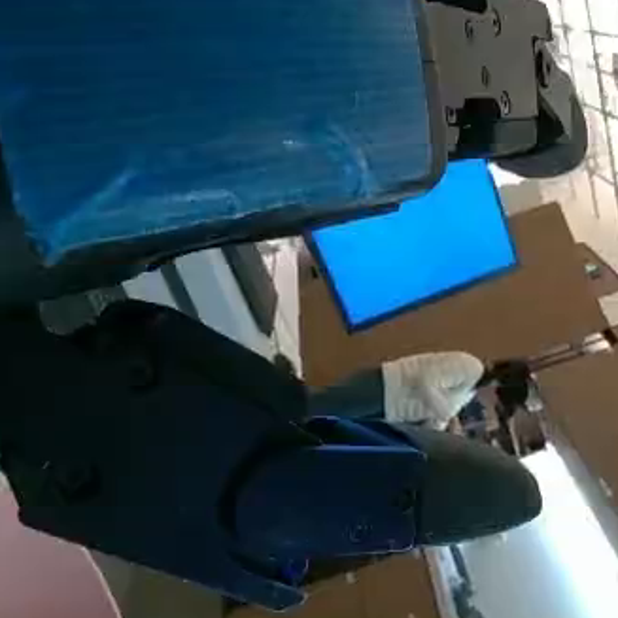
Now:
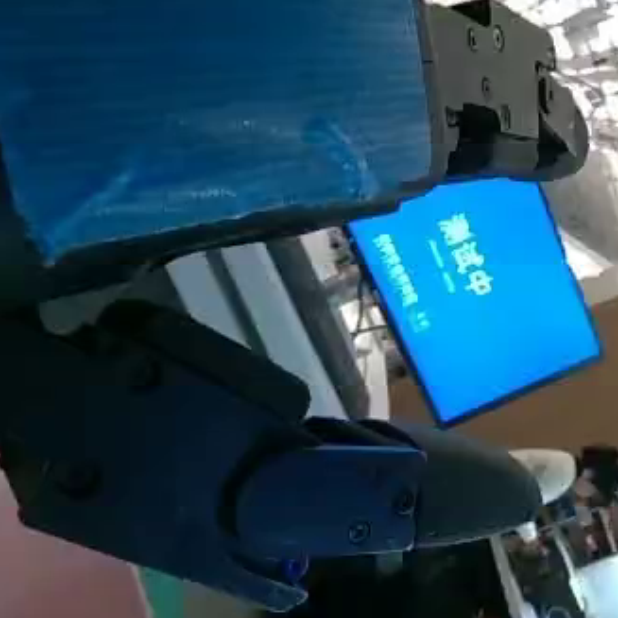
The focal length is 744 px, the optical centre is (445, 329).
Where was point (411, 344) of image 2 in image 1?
[324, 248]
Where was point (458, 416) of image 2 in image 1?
[370, 319]
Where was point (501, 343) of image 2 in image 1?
[417, 247]
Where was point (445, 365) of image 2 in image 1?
[358, 268]
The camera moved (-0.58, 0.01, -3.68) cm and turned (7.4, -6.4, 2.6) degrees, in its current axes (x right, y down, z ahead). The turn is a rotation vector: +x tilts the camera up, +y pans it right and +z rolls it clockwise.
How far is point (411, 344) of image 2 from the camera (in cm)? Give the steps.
In image 1: (324, 248)
Lens distortion: small
With the camera's turn undone = (324, 248) rotated by (-7.4, 6.4, -2.6) degrees = (407, 348)
Shift in x = 407 − 411 = -4 px, too small to triangulate
Depth ≈ 135.0 cm
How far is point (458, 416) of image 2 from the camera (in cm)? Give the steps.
In image 1: (370, 319)
Lens distortion: small
With the camera's turn undone = (370, 319) rotated by (-7.4, 6.4, -2.6) degrees = (455, 417)
Shift in x = 455 − 458 = -3 px, too small to triangulate
Depth ≈ 140.1 cm
